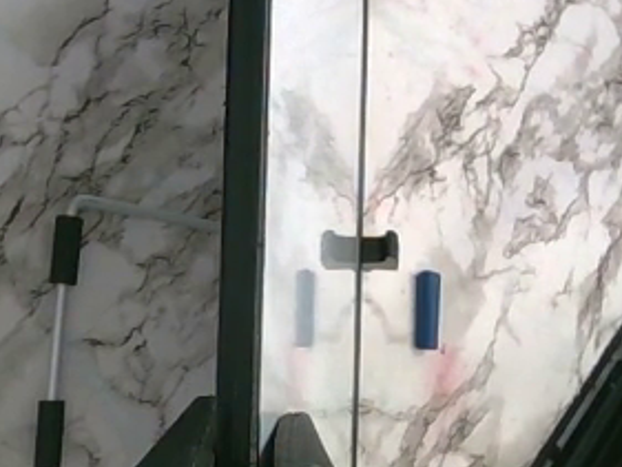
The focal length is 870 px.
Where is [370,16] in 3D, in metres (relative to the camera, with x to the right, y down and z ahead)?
(0.031, -0.112, 0.467)

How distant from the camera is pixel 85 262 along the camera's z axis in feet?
1.114

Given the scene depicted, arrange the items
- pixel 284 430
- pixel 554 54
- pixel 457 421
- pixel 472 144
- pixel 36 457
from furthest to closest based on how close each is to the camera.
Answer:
pixel 554 54 > pixel 472 144 > pixel 457 421 > pixel 36 457 > pixel 284 430

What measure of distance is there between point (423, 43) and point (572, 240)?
0.175 meters

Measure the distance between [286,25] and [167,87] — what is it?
0.250 m

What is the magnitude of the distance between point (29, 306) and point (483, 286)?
278 millimetres

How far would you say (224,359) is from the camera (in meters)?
0.113

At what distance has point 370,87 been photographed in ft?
1.516

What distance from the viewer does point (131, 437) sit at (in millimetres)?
344

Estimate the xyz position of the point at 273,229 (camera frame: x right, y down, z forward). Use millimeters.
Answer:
(-5, 0, 124)

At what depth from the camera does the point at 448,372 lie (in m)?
0.481

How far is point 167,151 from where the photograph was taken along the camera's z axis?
0.372 m

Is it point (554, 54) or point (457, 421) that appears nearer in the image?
point (457, 421)

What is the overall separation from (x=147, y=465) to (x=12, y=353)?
0.225m

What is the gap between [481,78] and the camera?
0.527 metres

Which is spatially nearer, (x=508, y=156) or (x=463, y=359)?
(x=463, y=359)

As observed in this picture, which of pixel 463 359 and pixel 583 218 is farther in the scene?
pixel 583 218

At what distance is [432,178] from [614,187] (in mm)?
195

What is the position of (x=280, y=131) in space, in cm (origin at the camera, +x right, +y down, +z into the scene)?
(-0.5, -1.4, 12.7)

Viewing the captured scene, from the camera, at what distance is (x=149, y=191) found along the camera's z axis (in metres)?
0.364

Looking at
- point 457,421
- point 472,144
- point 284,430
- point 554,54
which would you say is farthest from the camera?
point 554,54

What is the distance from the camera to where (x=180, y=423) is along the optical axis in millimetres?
130

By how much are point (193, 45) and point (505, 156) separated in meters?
0.227
